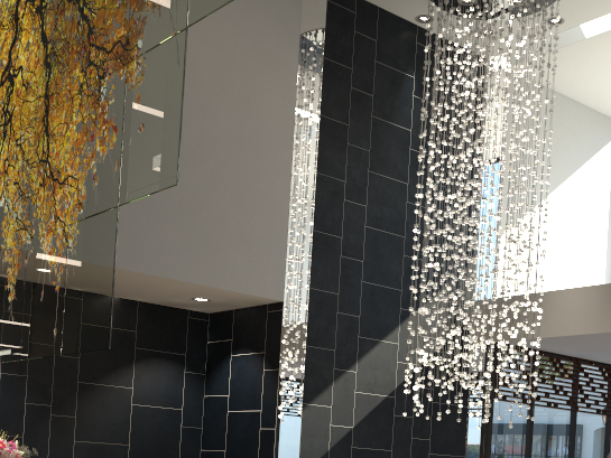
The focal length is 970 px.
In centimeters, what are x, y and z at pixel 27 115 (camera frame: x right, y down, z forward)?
(-132, -51, 488)

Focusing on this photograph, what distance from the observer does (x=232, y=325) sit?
9.82 metres

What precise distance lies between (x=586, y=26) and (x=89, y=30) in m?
7.34

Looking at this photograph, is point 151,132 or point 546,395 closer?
point 151,132

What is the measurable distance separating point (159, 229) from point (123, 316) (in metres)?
1.47

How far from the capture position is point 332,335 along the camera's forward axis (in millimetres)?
9519

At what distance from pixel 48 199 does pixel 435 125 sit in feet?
22.5

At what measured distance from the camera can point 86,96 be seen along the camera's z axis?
4360mm

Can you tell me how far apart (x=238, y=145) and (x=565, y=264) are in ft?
15.9

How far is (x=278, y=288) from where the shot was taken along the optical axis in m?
9.20

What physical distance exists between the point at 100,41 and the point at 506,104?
5.66 meters

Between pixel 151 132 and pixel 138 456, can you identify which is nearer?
pixel 151 132

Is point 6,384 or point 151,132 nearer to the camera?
point 151,132

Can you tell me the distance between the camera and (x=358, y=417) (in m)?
9.56

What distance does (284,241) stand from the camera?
9333 mm

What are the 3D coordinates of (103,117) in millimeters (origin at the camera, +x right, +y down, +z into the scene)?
(-823, -436, 4195)

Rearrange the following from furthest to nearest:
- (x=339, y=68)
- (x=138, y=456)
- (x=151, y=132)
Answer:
1. (x=339, y=68)
2. (x=138, y=456)
3. (x=151, y=132)

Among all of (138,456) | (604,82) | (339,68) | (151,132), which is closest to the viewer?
(151,132)

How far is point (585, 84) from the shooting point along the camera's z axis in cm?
1198

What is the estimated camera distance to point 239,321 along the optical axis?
974cm

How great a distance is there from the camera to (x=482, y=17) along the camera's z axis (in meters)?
9.64

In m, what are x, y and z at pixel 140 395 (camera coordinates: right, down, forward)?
(-1.64, 1.64, 9.55)

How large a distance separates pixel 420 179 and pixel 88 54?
21.4 ft
